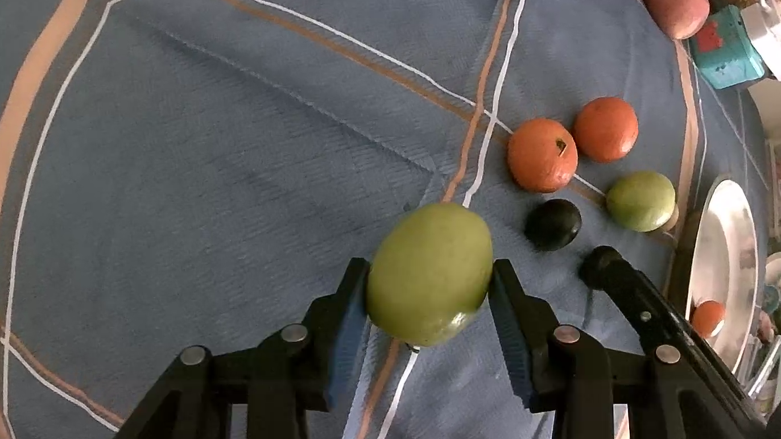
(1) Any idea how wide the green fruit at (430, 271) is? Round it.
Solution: Approximately 4cm.
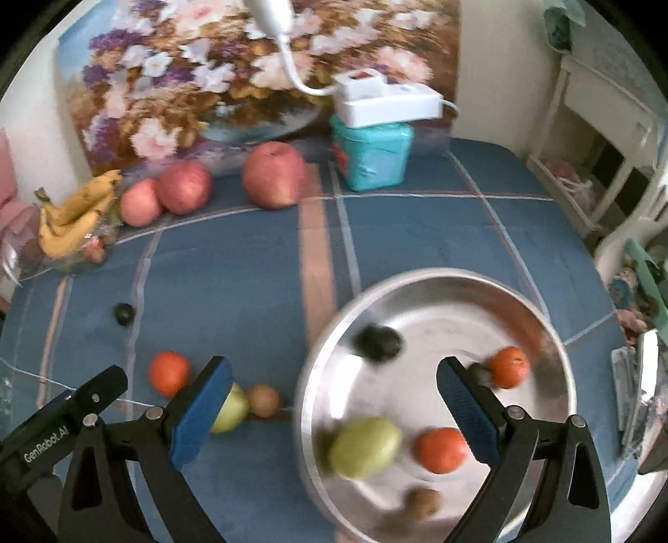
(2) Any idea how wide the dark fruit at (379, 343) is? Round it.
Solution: Approximately 3cm.
